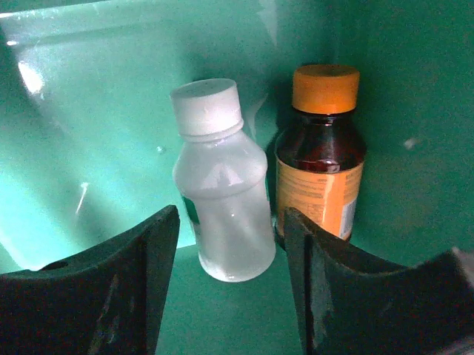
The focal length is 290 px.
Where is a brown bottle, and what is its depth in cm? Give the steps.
Pixel: (320, 151)
Endpoints: (276, 155), (364, 154)
Size in the image = sqrt((364 - 276)^2 + (155 - 154)^2) = 88 px
Actual size: about 4.1 cm
Depth = focal length * actual size / size in the image = 290 * 4.1 / 88 = 13.5 cm
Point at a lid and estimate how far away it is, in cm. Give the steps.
Pixel: (324, 88)
Endpoints: (293, 89), (357, 89)
Size in the image = 357 - 293 = 64 px
Actual size: about 2.7 cm
Depth = focal length * actual size / size in the image = 290 * 2.7 / 64 = 12.2 cm
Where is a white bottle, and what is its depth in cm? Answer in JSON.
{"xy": [219, 170], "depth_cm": 12.3}
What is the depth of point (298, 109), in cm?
13.1
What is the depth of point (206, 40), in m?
0.134
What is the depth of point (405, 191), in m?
0.124
